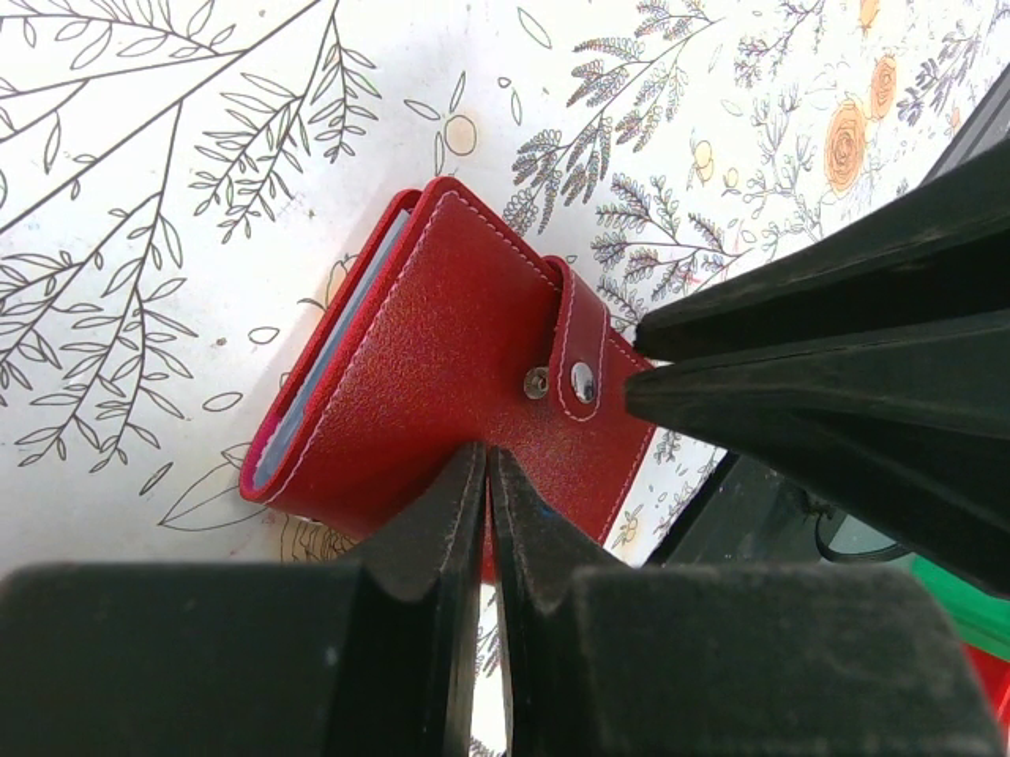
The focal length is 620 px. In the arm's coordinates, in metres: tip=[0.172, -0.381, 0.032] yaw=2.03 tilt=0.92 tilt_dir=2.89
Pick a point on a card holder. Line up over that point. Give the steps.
Card holder: at (458, 338)
Spot straight below the gripper: (485, 459)
Offset right in the picture ~ -0.009 m
Offset up in the picture ~ 0.030 m
Picture right, in the arm's axes = (cos(yaw), sin(yaw)) = (cos(2.03), sin(2.03)) = (-0.443, 0.896)
Picture up, in the arm's axes = (-sin(yaw), cos(yaw)) = (-0.896, -0.443)
Move = offset right * picture right + offset up * picture up = -0.009 * (-0.443, 0.896) + 0.030 * (-0.896, -0.443) = (-0.023, -0.021) m
Goal = tip + move = (0.172, -0.381) + (-0.023, -0.021) = (0.149, -0.402) m
Distance to move = sqrt((-0.023)**2 + (-0.021)**2) = 0.031 m
Lined up to begin with (within 0.02 m)? 0.031 >= 0.02, so no
